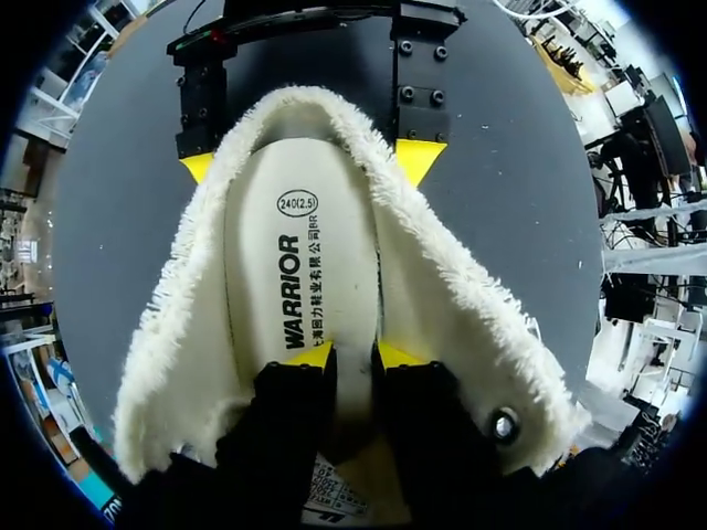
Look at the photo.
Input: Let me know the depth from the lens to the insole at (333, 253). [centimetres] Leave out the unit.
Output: 9.7
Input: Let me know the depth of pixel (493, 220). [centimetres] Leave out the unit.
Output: 12.0
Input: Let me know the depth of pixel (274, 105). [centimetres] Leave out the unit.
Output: 7.5
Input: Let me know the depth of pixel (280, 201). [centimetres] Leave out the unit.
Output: 9.3
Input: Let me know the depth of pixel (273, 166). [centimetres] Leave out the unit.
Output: 9.1
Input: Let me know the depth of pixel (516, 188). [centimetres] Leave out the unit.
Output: 12.1
